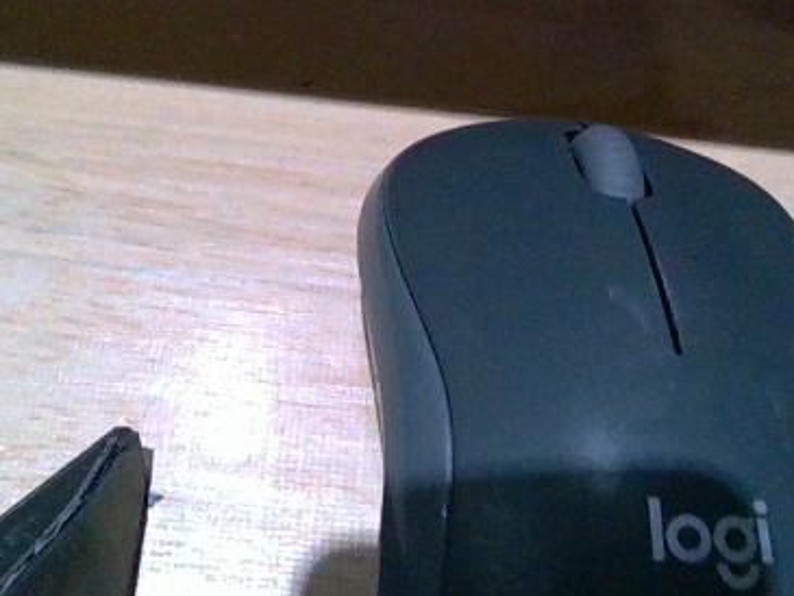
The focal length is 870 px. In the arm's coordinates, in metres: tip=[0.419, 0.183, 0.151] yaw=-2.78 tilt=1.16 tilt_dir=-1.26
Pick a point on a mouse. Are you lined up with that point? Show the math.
Mouse: at (647, 570)
Spot straight below the gripper: (486, 465)
Gap right in the image ≈ 0.009 m
Gap up in the image ≈ -0.017 m
Image right, in the arm's axes = (cos(yaw), sin(yaw)) = (cos(-2.78), sin(-2.78)) = (-0.935, -0.354)
Image up, in the arm's axes = (-sin(yaw), cos(yaw)) = (0.354, -0.935)
Move = gap right × image right + gap up × image up = 0.009 × (-0.935, -0.354) + (-0.017) × (0.354, -0.935) = (-0.014, 0.013) m
Goal = tip + move = (0.419, 0.183) + (-0.014, 0.013) = (0.405, 0.196) m
Distance to move = √((-0.014)² + 0.013²) = 0.019 m
Lined up (within 0.02 m)? 0.019 < 0.02, so yes
